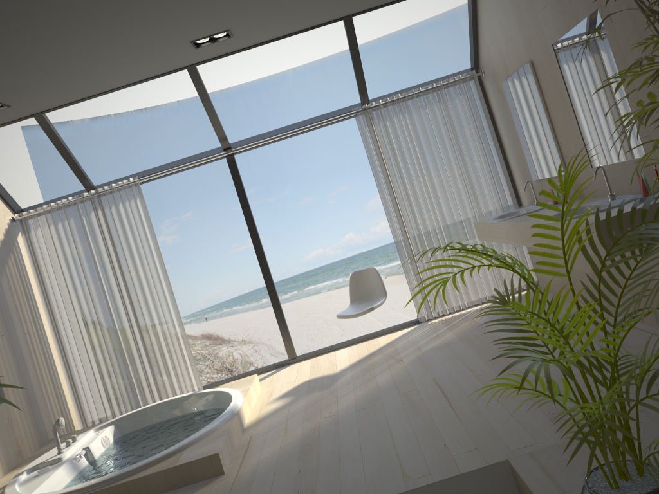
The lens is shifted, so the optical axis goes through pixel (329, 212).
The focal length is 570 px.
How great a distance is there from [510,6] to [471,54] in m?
1.04

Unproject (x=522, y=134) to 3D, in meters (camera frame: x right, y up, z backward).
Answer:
(1.60, 0.65, -4.72)

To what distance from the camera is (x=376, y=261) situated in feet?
51.1

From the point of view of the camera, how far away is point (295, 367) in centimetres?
516

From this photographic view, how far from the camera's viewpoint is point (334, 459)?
290 centimetres

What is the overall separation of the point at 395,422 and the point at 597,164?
6.85 ft

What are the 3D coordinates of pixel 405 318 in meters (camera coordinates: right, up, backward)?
(2.08, -2.89, -15.53)

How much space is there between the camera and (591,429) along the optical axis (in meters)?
1.43

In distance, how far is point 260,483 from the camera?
2.90 metres

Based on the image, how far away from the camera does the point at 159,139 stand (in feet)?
49.7

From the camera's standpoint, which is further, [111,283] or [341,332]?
[341,332]

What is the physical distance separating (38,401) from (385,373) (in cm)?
297

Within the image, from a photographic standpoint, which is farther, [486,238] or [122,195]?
[122,195]

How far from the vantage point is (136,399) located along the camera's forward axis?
5262mm

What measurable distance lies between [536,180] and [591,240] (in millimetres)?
3308

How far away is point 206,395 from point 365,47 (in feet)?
41.2

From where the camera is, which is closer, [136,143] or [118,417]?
[118,417]

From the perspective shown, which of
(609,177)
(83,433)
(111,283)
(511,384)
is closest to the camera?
(511,384)

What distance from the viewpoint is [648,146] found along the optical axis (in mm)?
3079

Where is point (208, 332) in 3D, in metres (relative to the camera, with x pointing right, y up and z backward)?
(-3.17, -3.15, -14.95)

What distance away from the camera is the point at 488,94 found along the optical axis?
5316mm

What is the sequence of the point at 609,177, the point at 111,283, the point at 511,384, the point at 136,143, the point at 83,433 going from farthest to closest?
the point at 136,143 → the point at 111,283 → the point at 83,433 → the point at 609,177 → the point at 511,384

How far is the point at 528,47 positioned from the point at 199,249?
12.2 meters
